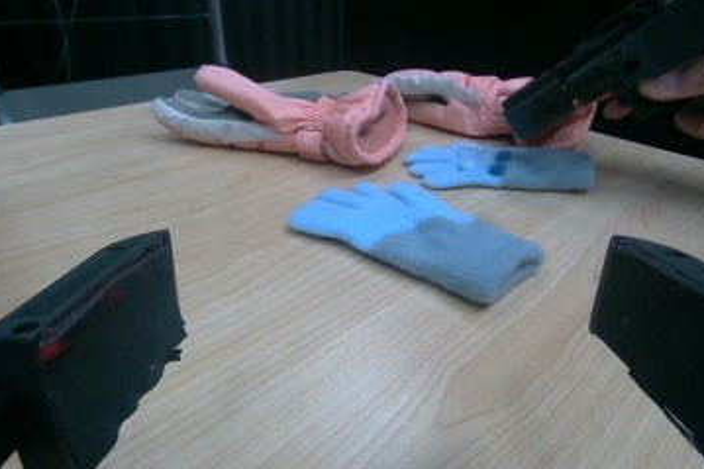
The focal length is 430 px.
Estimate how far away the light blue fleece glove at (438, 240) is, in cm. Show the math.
Real size ~ 13.1 cm
Edges: (322, 193), (528, 276)
Apparent size = sqrt((528 - 322)**2 + (276 - 193)**2) = 222 px
Distance = focal length * real size / apparent size = 430 * 13.1 / 222 = 25.4 cm
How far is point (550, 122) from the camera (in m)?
0.285
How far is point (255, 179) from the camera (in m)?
0.311
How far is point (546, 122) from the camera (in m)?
0.286
